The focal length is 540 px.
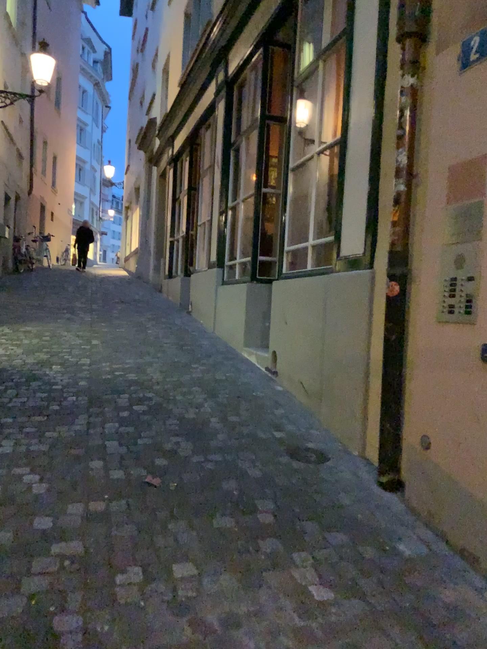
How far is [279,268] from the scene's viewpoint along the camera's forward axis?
4969 millimetres

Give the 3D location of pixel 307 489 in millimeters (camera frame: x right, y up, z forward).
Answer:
(334, -893, 2787)

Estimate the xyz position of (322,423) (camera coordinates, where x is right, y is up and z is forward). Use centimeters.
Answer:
(55, -74, 374)

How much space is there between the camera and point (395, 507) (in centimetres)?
270

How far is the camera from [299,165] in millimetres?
4828

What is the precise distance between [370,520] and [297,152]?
11.0 feet

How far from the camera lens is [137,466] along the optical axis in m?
2.90

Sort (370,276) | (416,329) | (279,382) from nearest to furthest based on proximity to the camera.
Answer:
(416,329), (370,276), (279,382)

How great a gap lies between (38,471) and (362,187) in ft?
8.34

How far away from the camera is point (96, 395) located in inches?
159

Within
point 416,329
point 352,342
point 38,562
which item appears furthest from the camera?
point 352,342

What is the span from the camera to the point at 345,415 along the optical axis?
3484mm

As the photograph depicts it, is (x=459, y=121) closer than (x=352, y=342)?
Yes

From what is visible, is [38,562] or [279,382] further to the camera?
[279,382]

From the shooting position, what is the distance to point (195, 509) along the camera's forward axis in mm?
2504

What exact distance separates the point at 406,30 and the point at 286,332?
240cm

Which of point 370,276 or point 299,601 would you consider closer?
point 299,601

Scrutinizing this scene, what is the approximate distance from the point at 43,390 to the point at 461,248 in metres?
3.12

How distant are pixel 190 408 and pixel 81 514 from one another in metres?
1.55

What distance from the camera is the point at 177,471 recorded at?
9.46 feet

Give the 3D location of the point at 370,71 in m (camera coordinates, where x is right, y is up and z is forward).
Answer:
(0.81, 1.56, 3.39)

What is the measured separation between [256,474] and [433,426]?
38.2 inches

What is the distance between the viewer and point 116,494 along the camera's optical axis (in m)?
2.58
